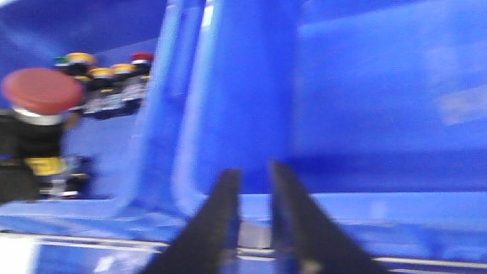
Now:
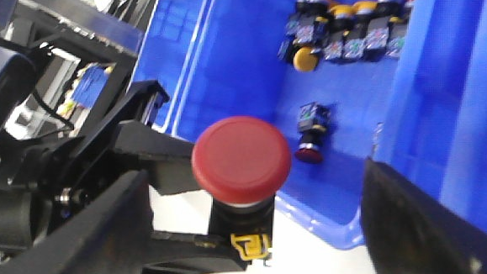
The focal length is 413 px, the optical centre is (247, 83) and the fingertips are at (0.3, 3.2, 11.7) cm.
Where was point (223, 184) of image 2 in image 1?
[30, 99]
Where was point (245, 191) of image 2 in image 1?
[46, 104]
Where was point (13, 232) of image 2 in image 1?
out of view
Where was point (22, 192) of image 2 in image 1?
out of view
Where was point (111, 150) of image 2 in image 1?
out of view
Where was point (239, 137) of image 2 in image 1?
[40, 78]
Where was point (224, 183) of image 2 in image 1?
[31, 99]
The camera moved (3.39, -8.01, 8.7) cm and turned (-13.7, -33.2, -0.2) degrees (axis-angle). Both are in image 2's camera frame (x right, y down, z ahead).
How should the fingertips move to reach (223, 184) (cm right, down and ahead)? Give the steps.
In image 1: (30, 99)
Lens distortion: small
Without the rotation = (30, 99) rotated by (13.7, 33.2, 0.2) degrees = (286, 0)
Shift in y = 0 − 184 = -184 px
Pixels from centre = 0 − 83 = -83 px
Depth = (focal length × move down − pixels from centre × move ahead) ÷ shift = (413 × (-8.01) − (-83) × 8.7) ÷ (-184) = (-3308.13 − (-722.1)) ÷ (-184) = -2586.03 ÷ (-184) = 14.1 cm
Right of the camera = (x − centre x) × depth ÷ focal length = (223 − 247) × 14.1 ÷ 413 = -0.8 cm
Down from the camera = (y − centre y) × depth ÷ focal length = (184 − 83) × 14.1 ÷ 413 = 3.4 cm
From the fingertips = (right, down, depth) − fingertips = (-0.8, 3.4, 14.1) − (0.3, 3.2, 11.7) = (-1.1, 0.2, 2.4) cm
Between the fingers? no
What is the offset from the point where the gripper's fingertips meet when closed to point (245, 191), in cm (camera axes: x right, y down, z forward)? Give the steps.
In image 1: (46, 104)
Lens distortion: small
Without the rotation = (46, 104) rotated by (13.7, 33.2, 0.2) degrees = (300, 4)
Shift in y = 4 − 191 = -187 px
Pixels from centre = 4 − 83 = -79 px
Depth = (focal length × move down − pixels from centre × move ahead) ÷ shift = (413 × (-8.01) − (-79) × 8.7) ÷ (-187) = (-3308.13 − (-687.3)) ÷ (-187) = -2620.83 ÷ (-187) = 14.0 cm
Right of the camera = (x − centre x) × depth ÷ focal length = (245 − 247) × 14.0 ÷ 413 = -0.1 cm
Down from the camera = (y − centre y) × depth ÷ focal length = (191 − 83) × 14.0 ÷ 413 = 3.7 cm
From the fingertips = (right, down, depth) − fingertips = (-0.1, 3.7, 14.0) − (0.3, 3.2, 11.7) = (-0.4, 0.5, 2.3) cm
Between the fingers? no
